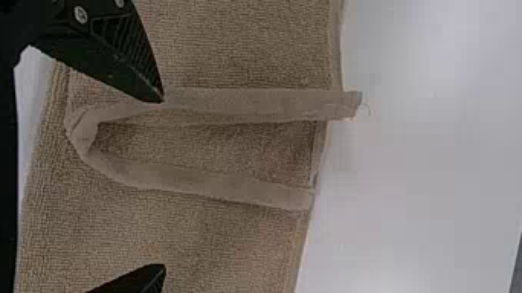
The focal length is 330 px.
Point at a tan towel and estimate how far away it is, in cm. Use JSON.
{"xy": [171, 183], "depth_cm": 20.9}
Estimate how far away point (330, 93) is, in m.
0.220
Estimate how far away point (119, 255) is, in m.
0.207
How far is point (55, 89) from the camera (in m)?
0.193
